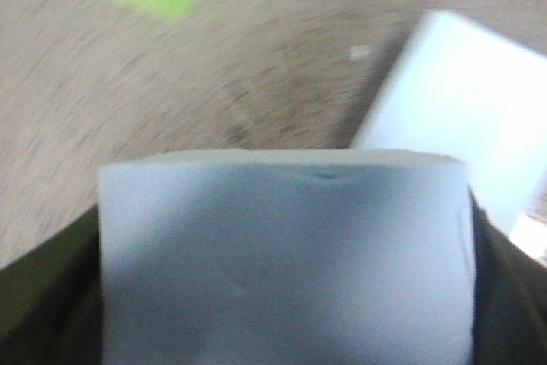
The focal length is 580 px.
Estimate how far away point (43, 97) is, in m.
0.280
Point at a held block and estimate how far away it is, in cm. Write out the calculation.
Pixel: (285, 280)
Opposite edges: (101, 283), (474, 283)
Apparent size = 474 − 101 = 373 px
Physical size ≈ 5.7 cm
Distance from the camera = focal length × physical size / apparent size = 580 × 5.7 / 373 = 8.9 cm
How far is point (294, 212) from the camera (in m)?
0.087
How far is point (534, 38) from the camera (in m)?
0.256
